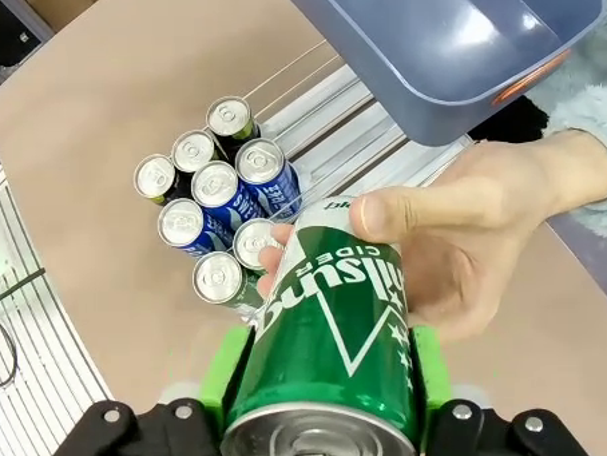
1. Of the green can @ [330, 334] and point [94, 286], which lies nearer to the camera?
The green can @ [330, 334]
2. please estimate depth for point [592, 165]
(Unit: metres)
Roughly 0.224 metres
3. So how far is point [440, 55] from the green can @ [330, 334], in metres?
Roughly 0.361 metres
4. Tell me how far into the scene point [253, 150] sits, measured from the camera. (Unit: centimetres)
Roughly 50.2 centimetres
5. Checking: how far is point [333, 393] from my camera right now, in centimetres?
Roughly 9.5 centimetres
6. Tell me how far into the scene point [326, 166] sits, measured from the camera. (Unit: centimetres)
Roughly 62.9 centimetres
